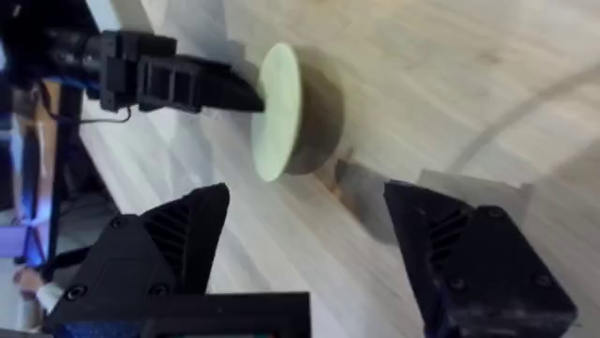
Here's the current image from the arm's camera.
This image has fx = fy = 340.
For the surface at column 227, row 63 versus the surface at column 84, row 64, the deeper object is the surface at column 227, row 63.
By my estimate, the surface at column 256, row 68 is 333 mm from the camera.
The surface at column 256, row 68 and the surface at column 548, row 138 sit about 245 mm from each other.
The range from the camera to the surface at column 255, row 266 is 369 mm.
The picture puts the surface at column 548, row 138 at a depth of 182 mm.
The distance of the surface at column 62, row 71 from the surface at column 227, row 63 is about 145 mm.
